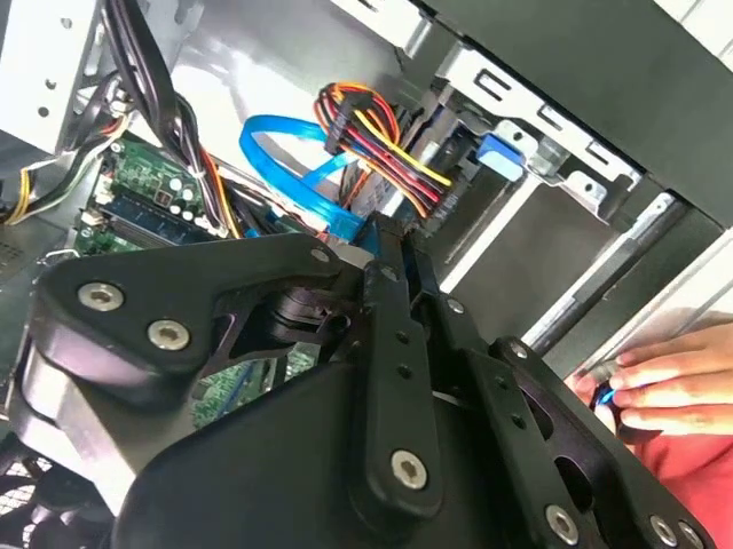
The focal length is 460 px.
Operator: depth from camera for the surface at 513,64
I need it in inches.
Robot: The surface at 513,64 sits about 5 inches away.
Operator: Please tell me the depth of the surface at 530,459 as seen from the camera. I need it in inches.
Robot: Around 3 inches.
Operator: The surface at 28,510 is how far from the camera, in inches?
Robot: Roughly 12 inches.
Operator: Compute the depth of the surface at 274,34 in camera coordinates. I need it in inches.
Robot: The depth is 11 inches.
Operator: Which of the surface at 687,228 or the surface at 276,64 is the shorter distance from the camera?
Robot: The surface at 687,228, by the look of it.
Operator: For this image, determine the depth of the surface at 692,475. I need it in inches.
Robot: 23 inches.
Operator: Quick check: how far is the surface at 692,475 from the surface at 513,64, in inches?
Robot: The distance is about 26 inches.
